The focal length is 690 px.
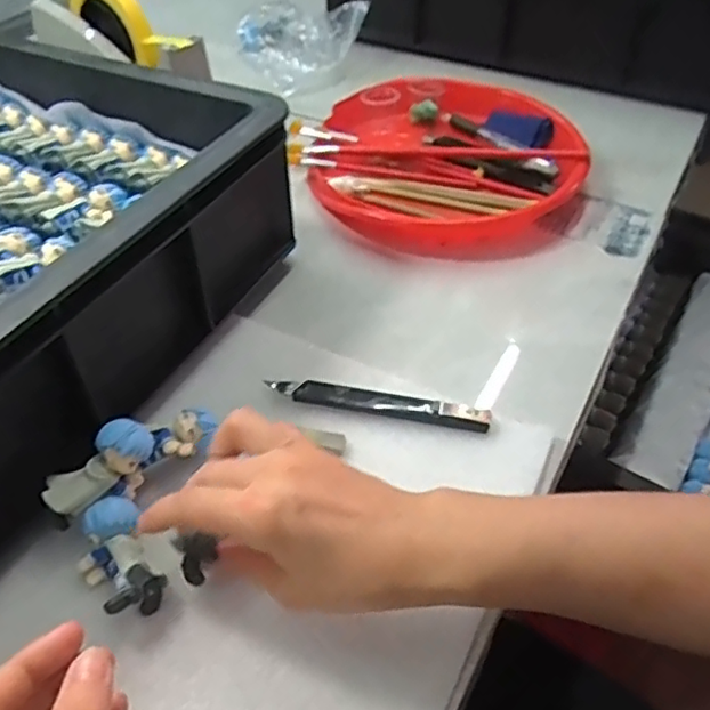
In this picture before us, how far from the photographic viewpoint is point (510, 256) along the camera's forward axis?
1.876ft

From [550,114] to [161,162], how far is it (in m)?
0.384

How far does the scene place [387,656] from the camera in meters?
0.332

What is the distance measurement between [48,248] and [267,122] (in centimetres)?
15.6

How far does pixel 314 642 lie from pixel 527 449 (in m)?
0.171

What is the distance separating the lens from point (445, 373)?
470mm

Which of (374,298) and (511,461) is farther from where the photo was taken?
(374,298)

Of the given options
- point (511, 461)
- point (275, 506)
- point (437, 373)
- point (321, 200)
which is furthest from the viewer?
point (321, 200)

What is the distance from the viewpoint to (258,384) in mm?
442

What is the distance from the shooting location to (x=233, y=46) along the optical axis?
0.852 m

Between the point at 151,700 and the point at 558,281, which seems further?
the point at 558,281

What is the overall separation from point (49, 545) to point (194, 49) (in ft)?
1.474

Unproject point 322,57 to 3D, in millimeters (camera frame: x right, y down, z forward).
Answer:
(-37, -339, 790)

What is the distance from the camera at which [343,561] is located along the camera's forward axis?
286mm

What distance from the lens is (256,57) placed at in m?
0.823

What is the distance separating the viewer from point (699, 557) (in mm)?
292

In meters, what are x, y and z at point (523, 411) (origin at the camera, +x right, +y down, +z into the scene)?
(0.106, 0.036, 0.436)

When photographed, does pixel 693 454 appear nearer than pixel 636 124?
Yes

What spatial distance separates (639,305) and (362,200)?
40.0 cm

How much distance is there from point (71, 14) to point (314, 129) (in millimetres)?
263

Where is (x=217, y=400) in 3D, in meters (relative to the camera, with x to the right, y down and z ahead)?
(-0.087, 0.029, 0.439)

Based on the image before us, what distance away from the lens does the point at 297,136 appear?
2.139 feet

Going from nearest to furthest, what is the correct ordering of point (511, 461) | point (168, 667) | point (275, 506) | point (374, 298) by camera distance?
point (275, 506), point (168, 667), point (511, 461), point (374, 298)
